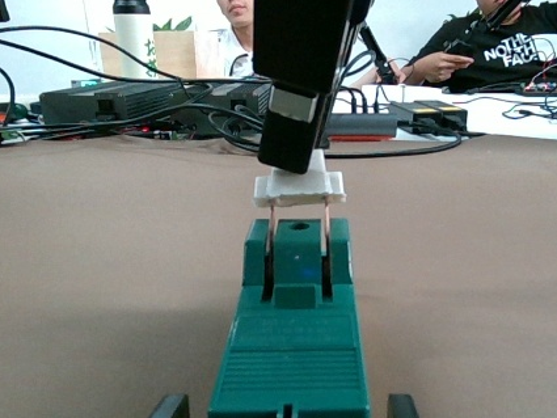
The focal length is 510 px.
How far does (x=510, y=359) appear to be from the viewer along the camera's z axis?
0.19 metres

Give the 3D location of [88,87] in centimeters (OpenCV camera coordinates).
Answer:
(-29.1, -18.6, 82.9)

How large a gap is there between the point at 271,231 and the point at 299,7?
0.09 m

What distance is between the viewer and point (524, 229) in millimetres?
322

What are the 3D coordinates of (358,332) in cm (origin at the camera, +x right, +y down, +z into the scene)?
(2.6, 4.0, 15.9)

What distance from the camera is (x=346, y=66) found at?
0.605 ft

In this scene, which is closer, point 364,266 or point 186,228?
point 364,266

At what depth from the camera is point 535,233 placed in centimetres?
31.6

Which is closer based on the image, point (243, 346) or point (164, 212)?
point (243, 346)

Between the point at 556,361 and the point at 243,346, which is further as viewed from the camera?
the point at 556,361

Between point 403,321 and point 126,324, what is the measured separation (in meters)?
0.12

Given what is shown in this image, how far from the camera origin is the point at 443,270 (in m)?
0.27

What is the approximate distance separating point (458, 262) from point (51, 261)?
234 millimetres

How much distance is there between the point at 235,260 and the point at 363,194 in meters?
0.16

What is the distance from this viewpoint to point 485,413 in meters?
0.16

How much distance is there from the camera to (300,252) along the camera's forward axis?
0.624ft

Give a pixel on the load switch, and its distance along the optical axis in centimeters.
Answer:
(292, 372), 14.2 centimeters

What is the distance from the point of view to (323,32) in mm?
145
